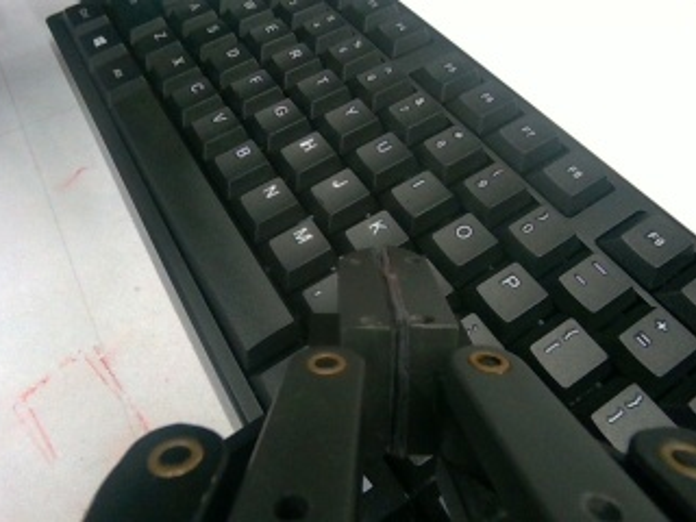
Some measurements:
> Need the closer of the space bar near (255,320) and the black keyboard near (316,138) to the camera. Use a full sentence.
For the space bar near (255,320) versus the black keyboard near (316,138), closer to the camera is the space bar.
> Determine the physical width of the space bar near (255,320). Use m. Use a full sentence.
The span of the space bar near (255,320) from edge to edge is 0.016m.
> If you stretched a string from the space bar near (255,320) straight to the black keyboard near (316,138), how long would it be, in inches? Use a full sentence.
The 3D distance between the space bar near (255,320) and the black keyboard near (316,138) comes to 2.5in.
